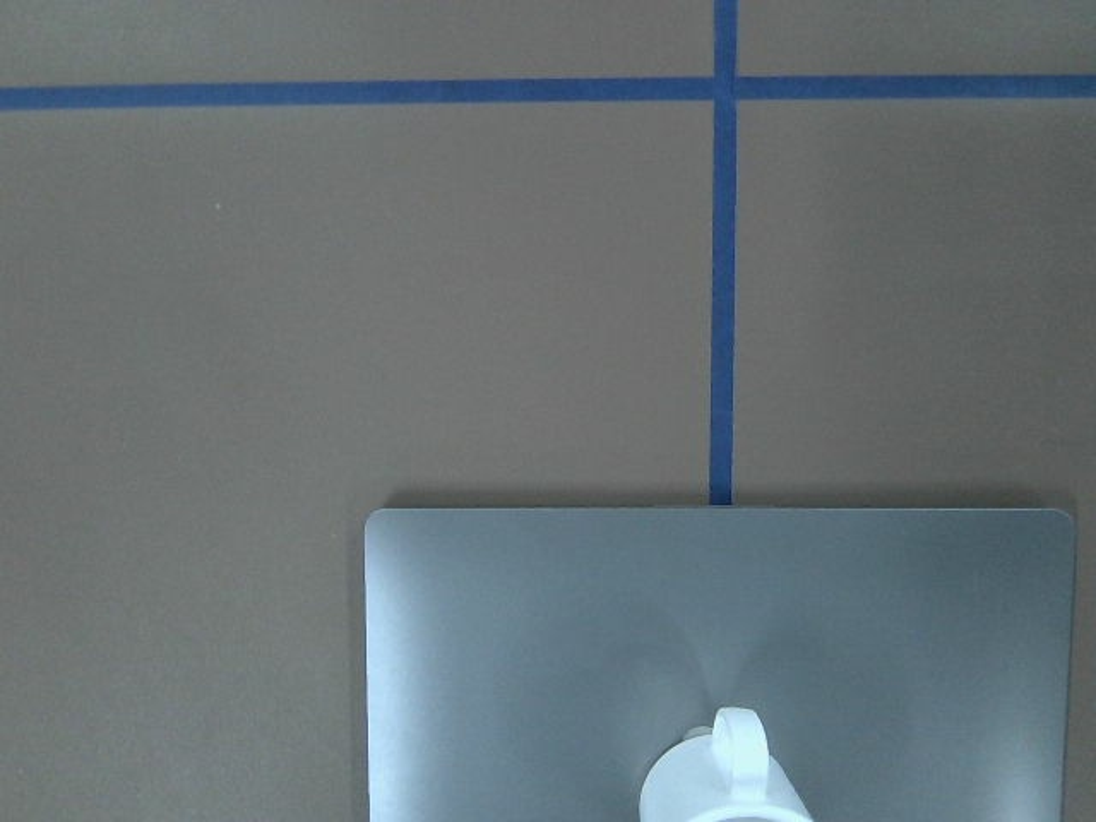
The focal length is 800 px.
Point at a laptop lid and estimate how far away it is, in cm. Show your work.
Pixel: (685, 632)
Opposite edges: (367, 664), (1067, 664)
Span in pixels = 1067 − 367 = 700 px
True span ≈ 30.4 cm
Distance = focal length × true span / span in pixels = 800 × 30.4 / 700 = 34.7 cm
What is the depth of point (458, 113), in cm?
34.2
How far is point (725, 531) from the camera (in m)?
0.344
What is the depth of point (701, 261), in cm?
34.3
